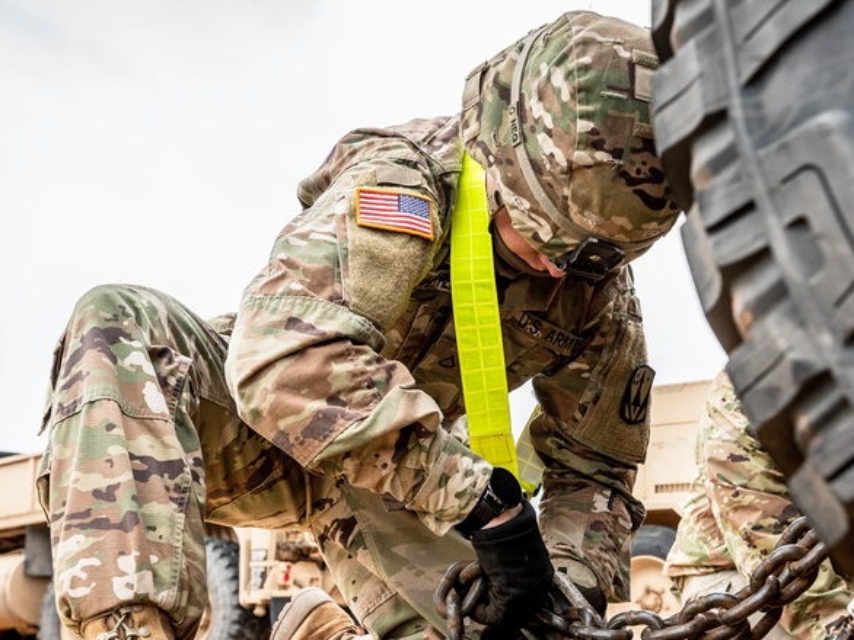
<question>Need the closer of the black glove @ (512, 569) and point (841, 99) to the camera.
(1) point (841, 99) (2) the black glove @ (512, 569)</question>
<answer>1</answer>
<question>the depth at the camouflage patrol cap @ (572, 134)?
(1) 8.9 ft (2) 5.9 ft</question>
<answer>2</answer>
<question>Give me the direct distance from the black glove @ (512, 569) to the camouflage patrol cap @ (572, 134).
(1) 1.8 ft (2) 0.8 ft (3) 0.4 ft (4) 3.8 ft</question>
<answer>1</answer>
<question>What's the range from the camera to point (539, 344)?
(1) 3.3 ft (2) 5.0 ft (3) 7.4 ft (4) 2.2 ft</question>
<answer>3</answer>
